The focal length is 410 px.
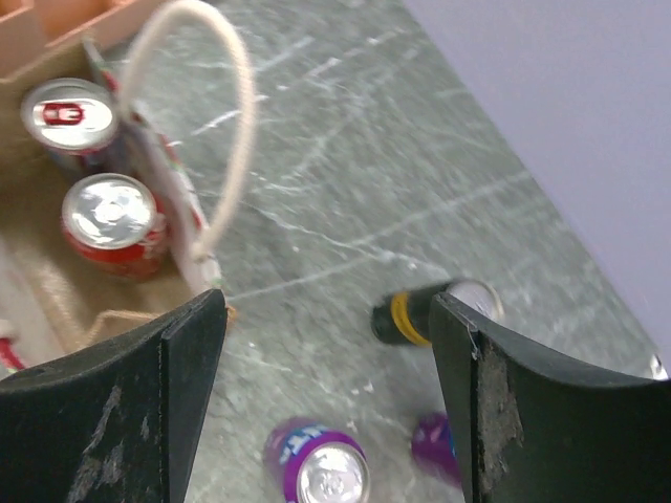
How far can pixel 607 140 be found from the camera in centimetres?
49.4

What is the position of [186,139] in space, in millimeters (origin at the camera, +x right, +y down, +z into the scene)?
(-164, -113, 427)

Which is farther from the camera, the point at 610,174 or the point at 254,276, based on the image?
the point at 610,174

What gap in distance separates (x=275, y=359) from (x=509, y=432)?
1.144ft

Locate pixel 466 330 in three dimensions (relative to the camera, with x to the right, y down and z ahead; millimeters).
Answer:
(31, 21, 105)

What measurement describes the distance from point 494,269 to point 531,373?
48.3 cm

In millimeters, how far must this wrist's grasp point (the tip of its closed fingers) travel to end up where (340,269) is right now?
304

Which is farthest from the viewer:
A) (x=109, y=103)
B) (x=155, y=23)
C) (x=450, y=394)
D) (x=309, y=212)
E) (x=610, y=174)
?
(x=610, y=174)

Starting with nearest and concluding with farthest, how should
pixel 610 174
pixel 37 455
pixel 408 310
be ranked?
pixel 37 455, pixel 408 310, pixel 610 174

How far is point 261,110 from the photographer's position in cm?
46.6

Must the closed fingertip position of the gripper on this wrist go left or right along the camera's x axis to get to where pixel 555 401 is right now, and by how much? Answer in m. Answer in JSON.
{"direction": "right", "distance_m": 0.035}

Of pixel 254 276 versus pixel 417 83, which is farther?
pixel 417 83

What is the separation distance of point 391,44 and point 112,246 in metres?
0.456

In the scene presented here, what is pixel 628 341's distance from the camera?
0.586m

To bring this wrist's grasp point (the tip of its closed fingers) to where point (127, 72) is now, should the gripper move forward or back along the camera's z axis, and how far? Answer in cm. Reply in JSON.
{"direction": "forward", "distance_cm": 9.5}

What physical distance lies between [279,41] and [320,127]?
0.120 m

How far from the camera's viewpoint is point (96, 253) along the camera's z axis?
0.276 m

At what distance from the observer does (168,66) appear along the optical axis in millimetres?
440

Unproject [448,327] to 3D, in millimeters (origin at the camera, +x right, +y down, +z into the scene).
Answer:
(31, 24, 123)

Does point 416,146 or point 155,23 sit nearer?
point 155,23

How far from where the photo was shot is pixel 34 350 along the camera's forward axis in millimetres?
321

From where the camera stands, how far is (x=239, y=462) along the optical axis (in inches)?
14.64

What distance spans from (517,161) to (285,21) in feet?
1.207

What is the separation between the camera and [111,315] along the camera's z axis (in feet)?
0.758

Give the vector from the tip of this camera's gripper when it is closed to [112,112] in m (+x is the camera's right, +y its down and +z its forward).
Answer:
(-0.152, -0.109, 0.126)

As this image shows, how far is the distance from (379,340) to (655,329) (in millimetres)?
436

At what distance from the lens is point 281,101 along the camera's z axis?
1.569 ft
